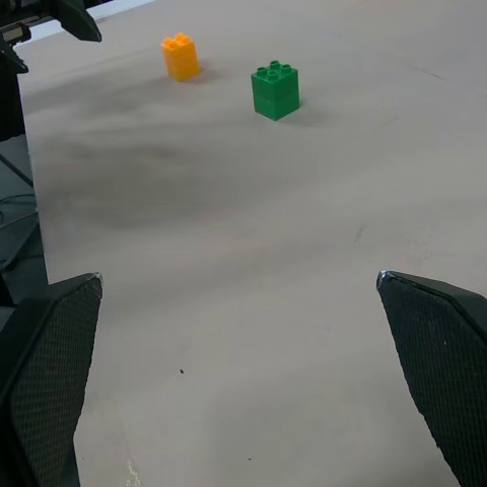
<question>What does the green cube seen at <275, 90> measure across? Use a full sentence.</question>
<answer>The real width of the green cube seen at <275, 90> is roughly 40 mm.</answer>
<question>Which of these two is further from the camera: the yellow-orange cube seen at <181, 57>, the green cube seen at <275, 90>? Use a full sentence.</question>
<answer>Of the yellow-orange cube seen at <181, 57> and the green cube seen at <275, 90>, the one sitting further away is the yellow-orange cube.</answer>
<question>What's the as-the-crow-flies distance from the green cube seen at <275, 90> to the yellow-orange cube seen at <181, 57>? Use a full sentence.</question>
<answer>The distance from the green cube seen at <275, 90> to the yellow-orange cube seen at <181, 57> is 153 mm.</answer>
